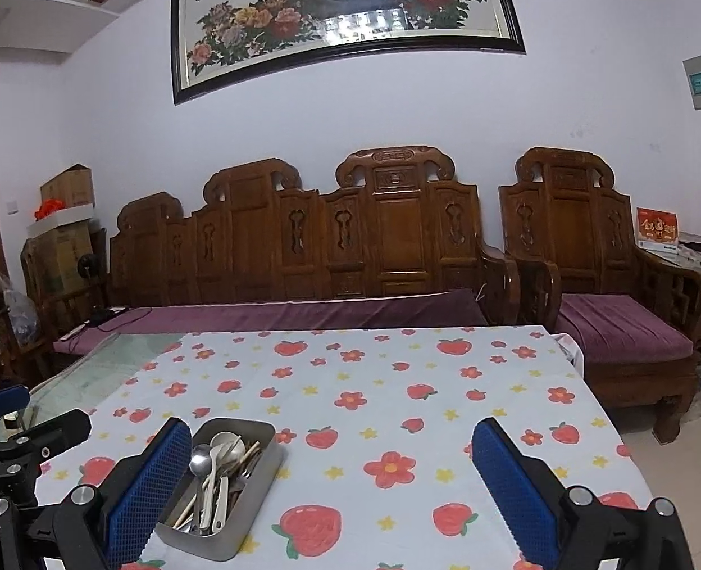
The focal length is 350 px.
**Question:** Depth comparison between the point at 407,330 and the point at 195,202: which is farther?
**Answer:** The point at 195,202

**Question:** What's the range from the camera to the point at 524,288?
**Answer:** 1.05 m

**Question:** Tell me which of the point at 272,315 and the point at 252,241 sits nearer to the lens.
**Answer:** The point at 272,315

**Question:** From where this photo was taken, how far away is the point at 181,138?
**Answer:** 1.63 m

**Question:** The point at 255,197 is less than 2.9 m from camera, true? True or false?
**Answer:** True

